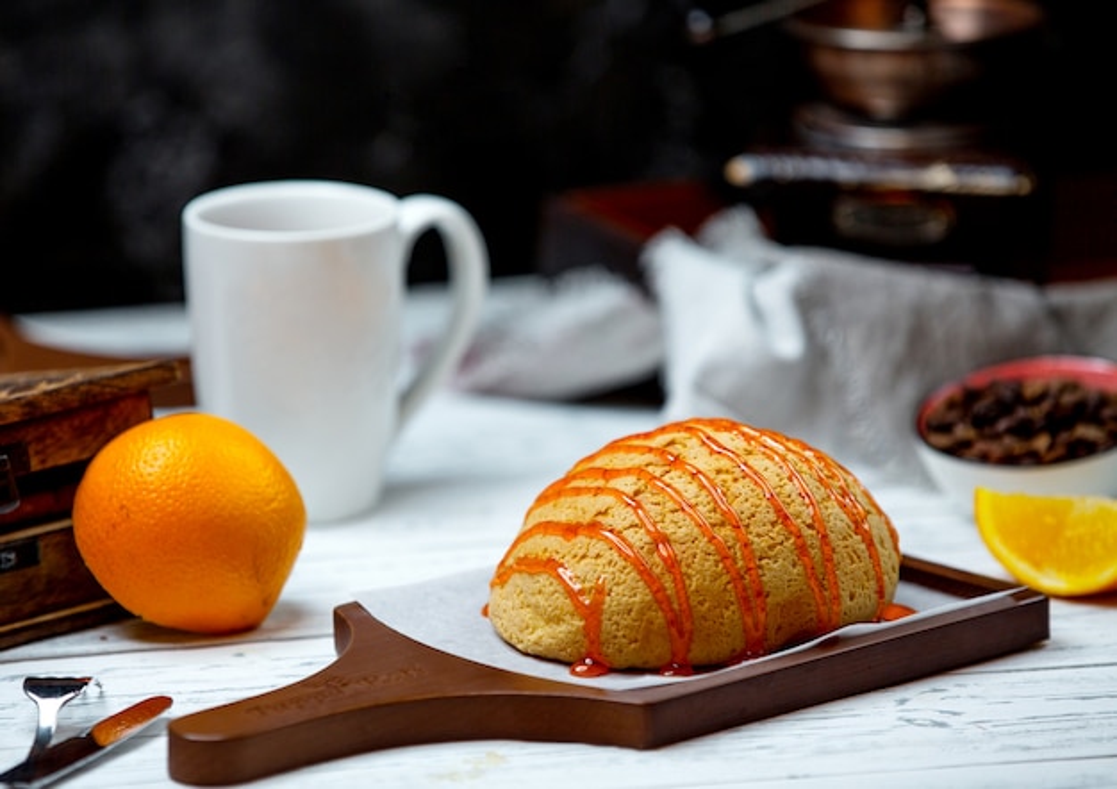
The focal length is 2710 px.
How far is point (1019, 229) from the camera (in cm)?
110.0
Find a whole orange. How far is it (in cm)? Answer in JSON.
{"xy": [190, 523], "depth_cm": 87.6}
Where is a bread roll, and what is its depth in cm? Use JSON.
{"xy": [695, 552], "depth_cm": 84.4}
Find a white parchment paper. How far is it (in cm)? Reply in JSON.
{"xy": [480, 643], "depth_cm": 86.2}
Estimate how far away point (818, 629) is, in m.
0.856
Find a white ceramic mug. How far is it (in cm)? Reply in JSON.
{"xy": [322, 323], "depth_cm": 98.8}
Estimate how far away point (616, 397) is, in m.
1.190
